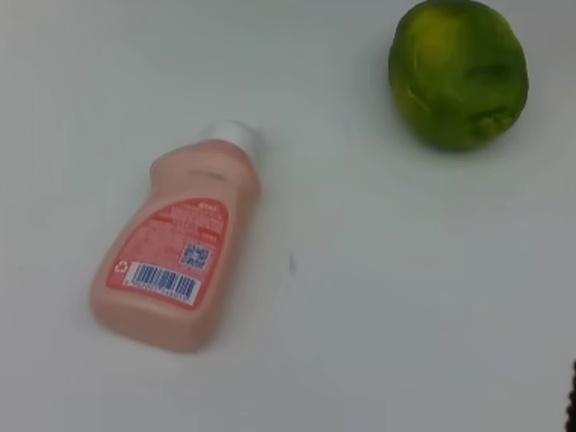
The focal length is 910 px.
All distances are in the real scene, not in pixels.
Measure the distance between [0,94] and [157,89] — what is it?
8.2 centimetres

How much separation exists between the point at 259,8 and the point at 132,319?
0.693ft

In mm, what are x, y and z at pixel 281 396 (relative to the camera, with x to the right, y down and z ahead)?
(-3, 75, 386)

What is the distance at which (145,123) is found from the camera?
1.522 feet

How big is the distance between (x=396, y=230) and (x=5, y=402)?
18.9 centimetres

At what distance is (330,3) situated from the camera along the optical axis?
1.696 feet

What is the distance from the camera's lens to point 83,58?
488 millimetres

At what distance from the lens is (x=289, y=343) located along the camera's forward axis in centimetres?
39.9

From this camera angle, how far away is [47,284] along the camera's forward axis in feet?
1.35

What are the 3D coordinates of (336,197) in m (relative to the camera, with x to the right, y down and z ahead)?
(0.023, -0.009, 0.443)

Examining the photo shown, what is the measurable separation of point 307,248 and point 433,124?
8.2 cm

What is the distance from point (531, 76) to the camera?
0.49m

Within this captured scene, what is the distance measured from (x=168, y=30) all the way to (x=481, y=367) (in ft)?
0.80

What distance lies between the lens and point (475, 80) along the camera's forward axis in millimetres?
414

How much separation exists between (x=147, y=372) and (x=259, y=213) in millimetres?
93

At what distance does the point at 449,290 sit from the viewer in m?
0.42

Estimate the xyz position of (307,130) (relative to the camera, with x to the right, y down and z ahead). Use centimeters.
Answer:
(1.0, -4.3, 46.5)

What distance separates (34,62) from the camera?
0.48m
